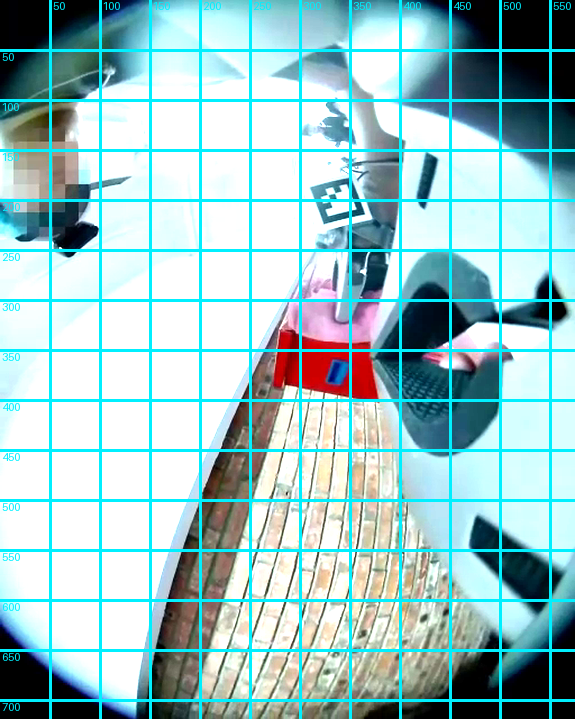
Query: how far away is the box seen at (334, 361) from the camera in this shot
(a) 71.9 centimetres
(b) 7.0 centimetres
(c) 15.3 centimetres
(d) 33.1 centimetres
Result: (d)
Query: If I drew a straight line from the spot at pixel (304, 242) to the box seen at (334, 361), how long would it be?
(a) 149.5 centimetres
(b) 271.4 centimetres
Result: (b)
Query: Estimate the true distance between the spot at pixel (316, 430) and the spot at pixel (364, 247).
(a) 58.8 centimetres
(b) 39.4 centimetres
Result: (a)
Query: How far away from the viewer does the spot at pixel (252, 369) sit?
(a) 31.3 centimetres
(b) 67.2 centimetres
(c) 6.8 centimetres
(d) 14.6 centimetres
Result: (b)
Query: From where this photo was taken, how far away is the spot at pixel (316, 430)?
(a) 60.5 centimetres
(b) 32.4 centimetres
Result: (a)
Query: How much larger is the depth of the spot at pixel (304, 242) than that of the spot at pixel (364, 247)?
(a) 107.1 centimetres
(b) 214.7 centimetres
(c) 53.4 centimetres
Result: (b)
